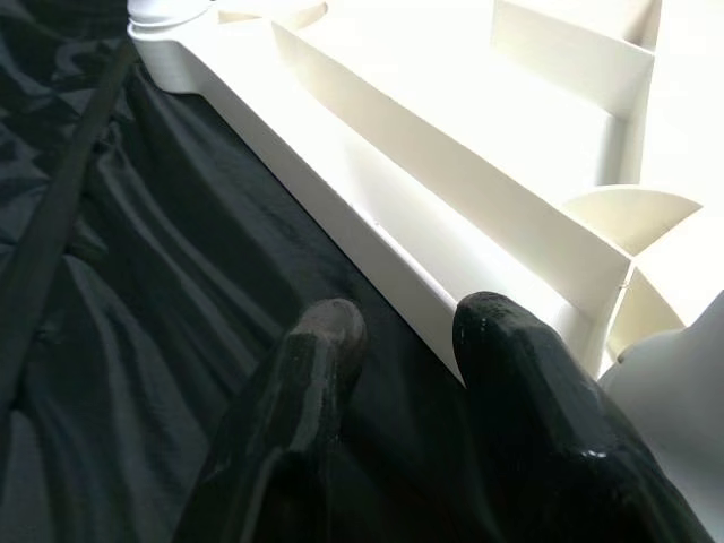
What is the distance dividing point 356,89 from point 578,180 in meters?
0.102

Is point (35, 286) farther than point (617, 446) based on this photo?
Yes

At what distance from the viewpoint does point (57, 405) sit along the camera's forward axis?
164 mm

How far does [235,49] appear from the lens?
0.833 feet

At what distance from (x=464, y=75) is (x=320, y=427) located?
223 millimetres

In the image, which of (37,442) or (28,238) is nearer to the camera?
(37,442)

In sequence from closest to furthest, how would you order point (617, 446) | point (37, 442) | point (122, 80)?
point (617, 446), point (37, 442), point (122, 80)

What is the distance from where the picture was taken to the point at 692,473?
0.234ft

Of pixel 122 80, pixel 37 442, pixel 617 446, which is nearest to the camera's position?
pixel 617 446

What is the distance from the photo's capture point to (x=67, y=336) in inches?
7.18

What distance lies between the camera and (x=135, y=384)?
0.164 m

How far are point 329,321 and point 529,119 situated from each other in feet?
0.563

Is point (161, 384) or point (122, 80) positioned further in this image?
point (122, 80)

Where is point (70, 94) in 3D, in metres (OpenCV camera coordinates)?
(-0.192, -0.115, 0.297)

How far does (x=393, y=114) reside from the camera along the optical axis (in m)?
0.189

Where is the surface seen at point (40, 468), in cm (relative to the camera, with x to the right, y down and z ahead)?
(-10.7, 6.5, 15.0)

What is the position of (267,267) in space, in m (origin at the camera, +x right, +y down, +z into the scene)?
(-0.037, -0.001, 0.173)

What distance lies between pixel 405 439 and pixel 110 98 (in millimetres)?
279

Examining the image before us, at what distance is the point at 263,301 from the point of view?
0.168m

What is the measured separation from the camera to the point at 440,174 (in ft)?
0.575

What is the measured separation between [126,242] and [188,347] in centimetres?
7.3

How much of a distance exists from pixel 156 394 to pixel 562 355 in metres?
0.141

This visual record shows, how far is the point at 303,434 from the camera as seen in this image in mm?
60
